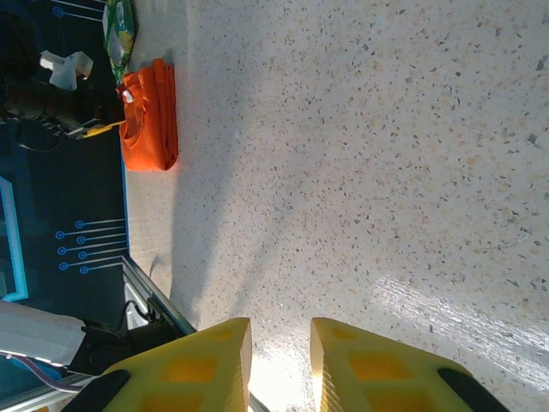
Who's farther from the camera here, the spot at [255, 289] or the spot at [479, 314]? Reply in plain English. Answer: Of the spot at [255, 289] and the spot at [479, 314], the more distant from the viewpoint is the spot at [255, 289].
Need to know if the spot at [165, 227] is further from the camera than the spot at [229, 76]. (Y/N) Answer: Y
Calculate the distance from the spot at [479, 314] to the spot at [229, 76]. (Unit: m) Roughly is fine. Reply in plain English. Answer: Taking depth into account, the spot at [479, 314] and the spot at [229, 76] are 0.30 metres apart.
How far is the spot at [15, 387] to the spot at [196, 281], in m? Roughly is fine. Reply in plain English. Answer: Going straight from the spot at [15, 387] to the spot at [196, 281] covers 0.57 metres.
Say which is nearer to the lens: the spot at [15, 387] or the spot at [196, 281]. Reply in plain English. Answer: Between the spot at [196, 281] and the spot at [15, 387], the nearer to the camera turns out to be the spot at [196, 281].
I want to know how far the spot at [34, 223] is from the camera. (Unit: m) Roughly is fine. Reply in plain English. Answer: The picture puts the spot at [34, 223] at a depth of 0.69 metres.
